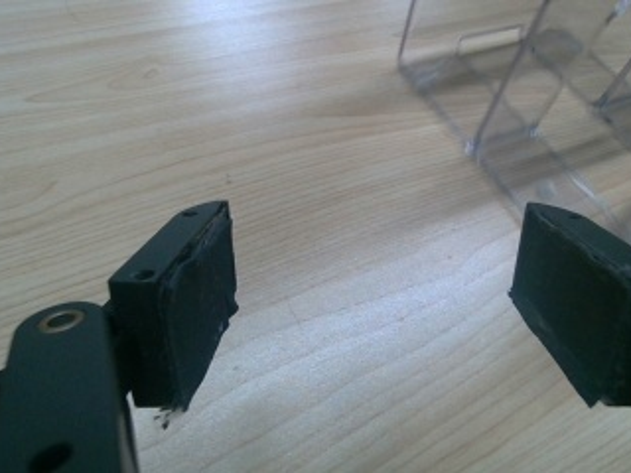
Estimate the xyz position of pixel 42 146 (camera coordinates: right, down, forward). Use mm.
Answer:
(-130, -43, 215)

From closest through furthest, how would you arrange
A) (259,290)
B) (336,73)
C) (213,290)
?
(213,290), (259,290), (336,73)

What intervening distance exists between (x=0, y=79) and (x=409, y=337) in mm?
247

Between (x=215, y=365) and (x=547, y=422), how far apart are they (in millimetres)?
128

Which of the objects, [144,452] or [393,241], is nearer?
[144,452]

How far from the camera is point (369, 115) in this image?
24.0cm

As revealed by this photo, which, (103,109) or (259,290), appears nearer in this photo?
(259,290)

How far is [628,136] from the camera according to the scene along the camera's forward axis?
245mm

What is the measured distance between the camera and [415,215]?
0.205 meters

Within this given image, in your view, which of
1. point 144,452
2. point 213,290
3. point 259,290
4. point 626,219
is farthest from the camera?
point 626,219

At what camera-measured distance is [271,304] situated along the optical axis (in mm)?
177

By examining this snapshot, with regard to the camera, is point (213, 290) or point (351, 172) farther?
point (351, 172)

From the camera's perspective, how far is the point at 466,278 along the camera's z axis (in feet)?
0.616

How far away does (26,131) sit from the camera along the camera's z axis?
0.220 m

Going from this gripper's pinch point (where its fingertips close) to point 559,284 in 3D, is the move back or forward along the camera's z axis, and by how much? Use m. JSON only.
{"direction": "back", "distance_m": 0.018}

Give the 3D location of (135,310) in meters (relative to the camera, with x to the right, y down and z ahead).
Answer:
(-0.030, 0.013, 0.075)

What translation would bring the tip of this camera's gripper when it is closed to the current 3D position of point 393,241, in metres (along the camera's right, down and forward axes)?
(0.023, 0.007, 0.089)

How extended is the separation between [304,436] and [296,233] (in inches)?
3.35

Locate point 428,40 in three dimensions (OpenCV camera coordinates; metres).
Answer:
(0.076, -0.132, 0.282)

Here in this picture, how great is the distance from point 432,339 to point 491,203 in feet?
0.269

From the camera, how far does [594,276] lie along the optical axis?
78mm

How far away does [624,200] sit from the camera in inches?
8.57

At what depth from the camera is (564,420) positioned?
15.7 cm

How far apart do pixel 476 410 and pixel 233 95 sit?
19.8 cm

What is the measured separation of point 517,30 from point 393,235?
0.685 feet

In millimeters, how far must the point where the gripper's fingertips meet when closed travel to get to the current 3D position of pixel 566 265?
46

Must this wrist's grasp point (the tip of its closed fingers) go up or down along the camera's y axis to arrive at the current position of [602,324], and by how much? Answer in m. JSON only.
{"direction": "down", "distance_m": 0.021}
